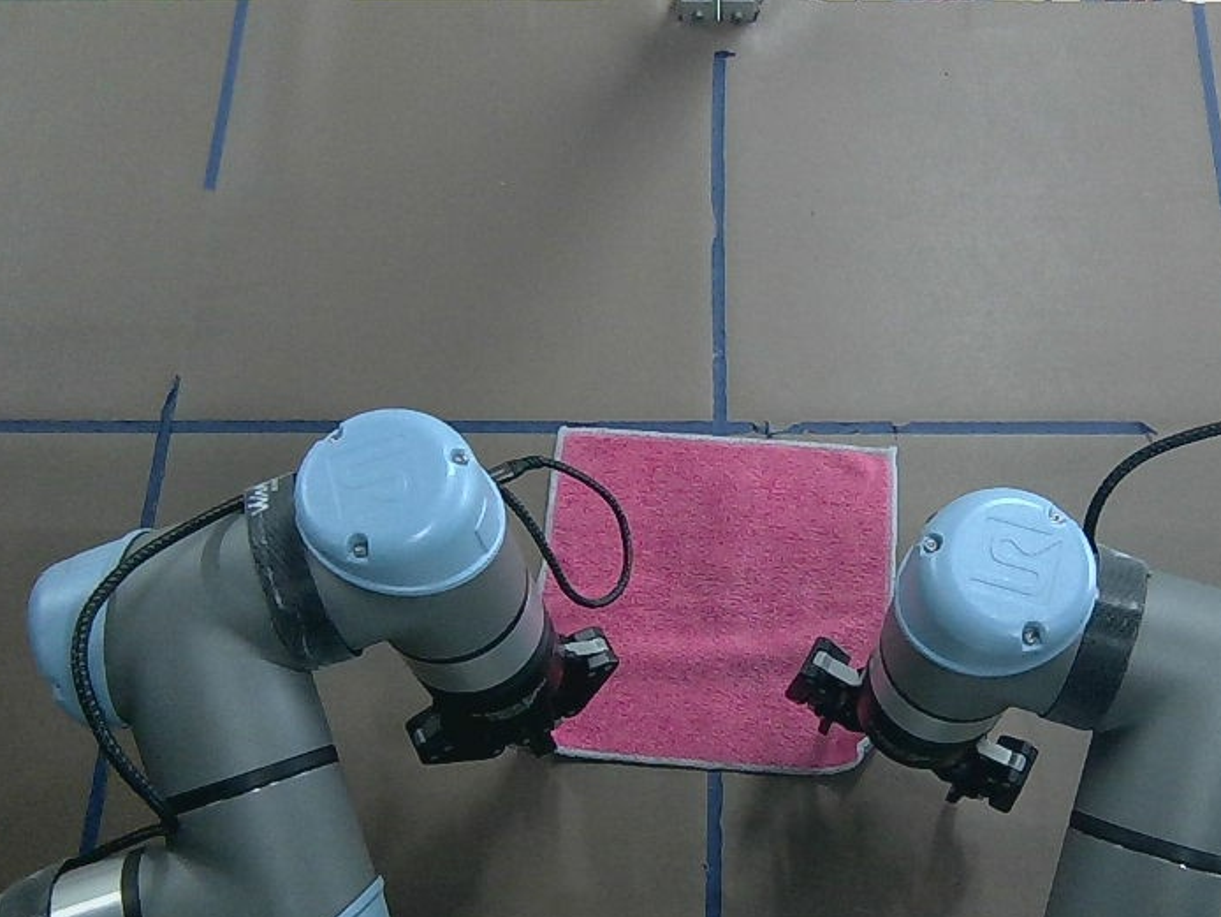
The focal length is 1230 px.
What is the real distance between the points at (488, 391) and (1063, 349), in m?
0.43
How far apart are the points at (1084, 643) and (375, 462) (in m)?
0.30
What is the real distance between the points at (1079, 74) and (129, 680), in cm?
86.9
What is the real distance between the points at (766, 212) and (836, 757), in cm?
43.7
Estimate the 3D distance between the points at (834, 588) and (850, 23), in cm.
50.6
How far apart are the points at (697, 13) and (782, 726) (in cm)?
60.2
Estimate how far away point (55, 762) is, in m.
0.80
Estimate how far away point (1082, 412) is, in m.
0.90
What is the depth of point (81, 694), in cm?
49.9
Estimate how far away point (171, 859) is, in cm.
50.1
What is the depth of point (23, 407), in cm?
89.7
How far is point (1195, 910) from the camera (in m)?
0.50
